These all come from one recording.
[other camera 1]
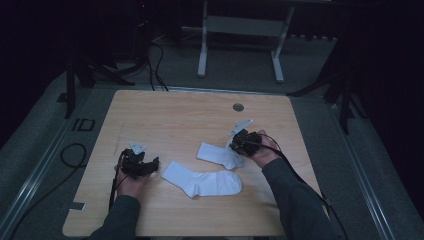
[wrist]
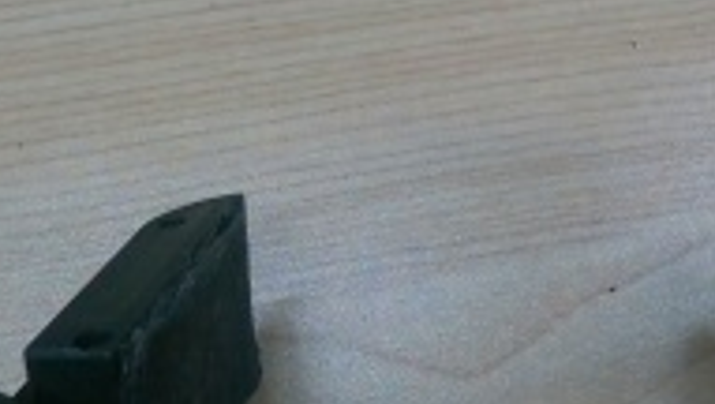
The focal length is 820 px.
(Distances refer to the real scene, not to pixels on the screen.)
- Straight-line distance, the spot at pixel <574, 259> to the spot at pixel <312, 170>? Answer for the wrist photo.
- Looks like 1.6 inches.
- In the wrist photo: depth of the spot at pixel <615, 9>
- Roughly 5.1 inches.
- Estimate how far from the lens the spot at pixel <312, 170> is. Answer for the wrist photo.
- 4.7 inches.
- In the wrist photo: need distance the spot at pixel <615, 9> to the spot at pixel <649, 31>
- 0.3 inches or so.
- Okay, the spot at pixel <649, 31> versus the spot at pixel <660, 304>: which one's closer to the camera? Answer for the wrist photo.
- That would be the spot at pixel <660, 304>.
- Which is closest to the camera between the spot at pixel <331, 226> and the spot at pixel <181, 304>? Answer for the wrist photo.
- Closer: the spot at pixel <181, 304>
